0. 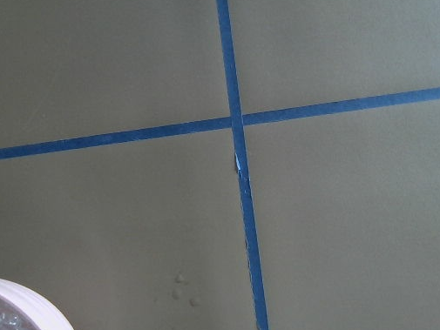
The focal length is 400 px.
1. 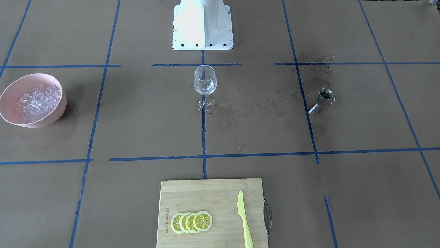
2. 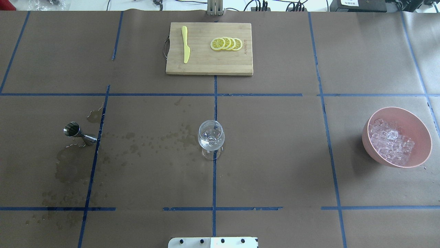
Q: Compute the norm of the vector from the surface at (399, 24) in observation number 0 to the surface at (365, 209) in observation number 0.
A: 6.6 inches.
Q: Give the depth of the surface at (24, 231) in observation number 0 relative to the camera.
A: 14.8 inches.
